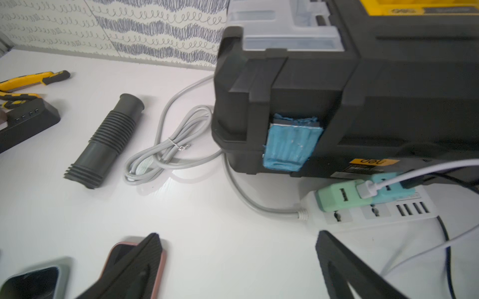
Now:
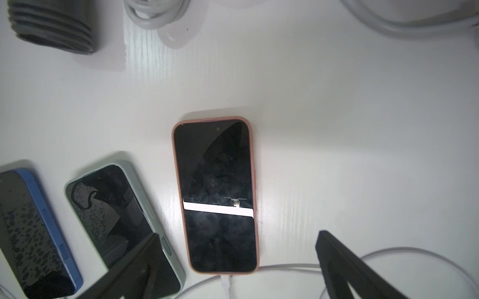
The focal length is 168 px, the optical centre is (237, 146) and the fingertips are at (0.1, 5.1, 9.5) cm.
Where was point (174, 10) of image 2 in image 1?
[147, 179]
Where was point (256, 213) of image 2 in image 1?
out of view
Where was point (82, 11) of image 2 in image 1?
[102, 171]
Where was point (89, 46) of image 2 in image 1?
[96, 186]
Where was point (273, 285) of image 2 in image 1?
out of view
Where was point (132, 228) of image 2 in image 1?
out of view
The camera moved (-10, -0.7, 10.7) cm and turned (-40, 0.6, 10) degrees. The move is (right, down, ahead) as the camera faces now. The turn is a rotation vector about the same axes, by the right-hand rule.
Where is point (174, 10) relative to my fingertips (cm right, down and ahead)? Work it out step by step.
In image 1: (147, 179)
Lens distortion: small, but non-square pixels can throw off triangulation
Estimated depth: about 13.6 cm
Right of the camera: about -5.1 cm
Down from the camera: about -10.3 cm
From the fingertips = (right, down, depth) - fingertips = (-5.1, -10.3, 13.6) - (0.1, 5.1, 9.5) = (-5.2, -15.4, 4.1) cm
Between the fingers? no
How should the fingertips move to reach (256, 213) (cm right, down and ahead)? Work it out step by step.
In image 1: out of view, so can't triangulate
Estimated depth: about 16.2 cm
Right of the camera: about 1.8 cm
Down from the camera: about 6.1 cm
From the fingertips = (right, down, depth) - fingertips = (1.8, 6.1, 16.2) - (0.1, 5.1, 9.5) = (1.7, 1.0, 6.7) cm
Between the fingers? no
